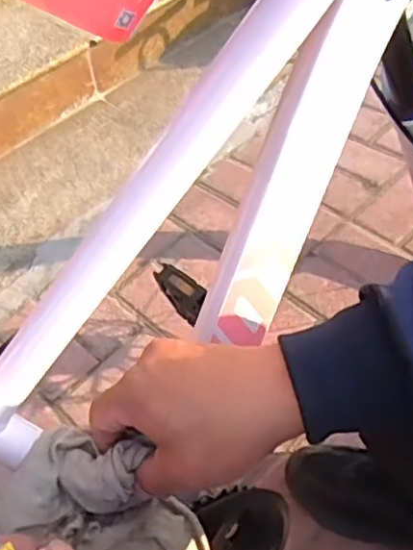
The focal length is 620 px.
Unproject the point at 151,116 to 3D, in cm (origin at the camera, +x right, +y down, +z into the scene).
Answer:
(-13.1, -37.7, 144.8)

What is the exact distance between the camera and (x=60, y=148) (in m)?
1.34

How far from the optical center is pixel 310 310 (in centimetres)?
103.6

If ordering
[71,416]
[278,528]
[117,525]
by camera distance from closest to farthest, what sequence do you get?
[117,525], [278,528], [71,416]

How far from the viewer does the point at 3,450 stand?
389mm

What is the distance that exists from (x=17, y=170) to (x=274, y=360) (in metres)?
1.08

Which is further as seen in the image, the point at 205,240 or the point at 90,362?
the point at 205,240

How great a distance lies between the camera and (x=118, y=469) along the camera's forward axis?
0.39m

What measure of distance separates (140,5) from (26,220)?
2.788ft

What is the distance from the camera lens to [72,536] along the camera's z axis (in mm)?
403

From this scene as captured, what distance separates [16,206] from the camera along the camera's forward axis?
48.89 inches

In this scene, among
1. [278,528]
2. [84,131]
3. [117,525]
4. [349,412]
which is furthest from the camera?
[84,131]

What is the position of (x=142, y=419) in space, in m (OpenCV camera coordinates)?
(-0.038, 0.084, 0.367)

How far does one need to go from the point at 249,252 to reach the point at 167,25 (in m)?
1.19

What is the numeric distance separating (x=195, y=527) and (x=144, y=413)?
142mm

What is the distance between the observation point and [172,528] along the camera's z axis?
451mm

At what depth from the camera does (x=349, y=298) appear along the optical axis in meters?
1.06

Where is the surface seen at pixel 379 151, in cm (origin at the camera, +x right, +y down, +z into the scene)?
(33.4, -24.3, 123.5)

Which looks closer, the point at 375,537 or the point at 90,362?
the point at 375,537

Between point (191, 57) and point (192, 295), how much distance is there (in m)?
1.06

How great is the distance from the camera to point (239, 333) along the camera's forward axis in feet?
1.58

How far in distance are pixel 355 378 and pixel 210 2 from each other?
140.1cm

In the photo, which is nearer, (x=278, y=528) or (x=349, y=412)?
(x=349, y=412)
